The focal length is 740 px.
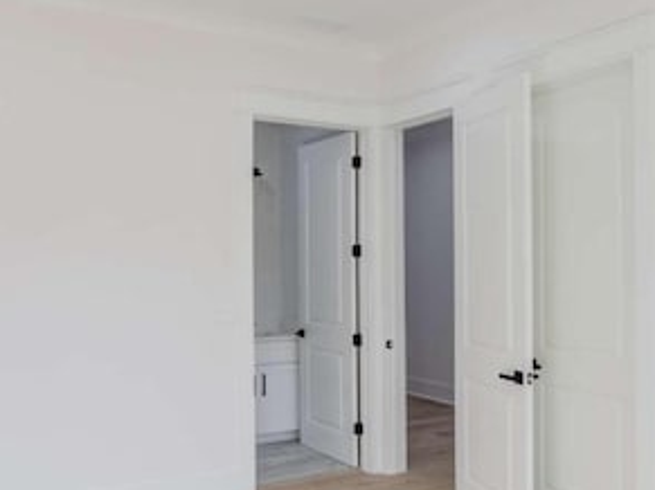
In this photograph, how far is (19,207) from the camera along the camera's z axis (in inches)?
159

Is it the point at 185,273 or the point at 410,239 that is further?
the point at 410,239

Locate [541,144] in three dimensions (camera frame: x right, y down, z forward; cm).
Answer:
(113, -53, 380)

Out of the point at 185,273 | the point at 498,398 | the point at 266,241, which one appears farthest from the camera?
the point at 266,241

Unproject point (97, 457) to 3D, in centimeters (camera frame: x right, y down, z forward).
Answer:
(-124, 117, 421)

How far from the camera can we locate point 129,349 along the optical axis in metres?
4.30

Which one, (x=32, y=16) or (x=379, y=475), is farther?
(x=379, y=475)

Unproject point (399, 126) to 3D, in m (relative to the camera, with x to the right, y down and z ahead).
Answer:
(0.50, -0.79, 4.94)

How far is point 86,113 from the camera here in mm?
4220

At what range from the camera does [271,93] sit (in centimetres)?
472

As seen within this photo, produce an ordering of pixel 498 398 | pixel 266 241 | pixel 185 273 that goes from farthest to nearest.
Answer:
1. pixel 266 241
2. pixel 185 273
3. pixel 498 398

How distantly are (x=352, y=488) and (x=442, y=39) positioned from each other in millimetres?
2849

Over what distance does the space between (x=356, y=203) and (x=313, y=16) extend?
1291 millimetres

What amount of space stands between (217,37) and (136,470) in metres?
2.58

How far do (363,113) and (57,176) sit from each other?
195 centimetres

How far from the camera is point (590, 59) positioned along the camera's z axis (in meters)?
3.33

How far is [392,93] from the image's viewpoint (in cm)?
491

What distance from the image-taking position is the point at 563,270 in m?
3.65

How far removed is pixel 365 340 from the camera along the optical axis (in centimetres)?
505

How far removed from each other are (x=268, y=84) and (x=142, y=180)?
101 centimetres

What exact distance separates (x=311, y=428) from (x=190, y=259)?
197cm

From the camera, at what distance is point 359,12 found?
4281mm

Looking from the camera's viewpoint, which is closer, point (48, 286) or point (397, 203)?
point (48, 286)
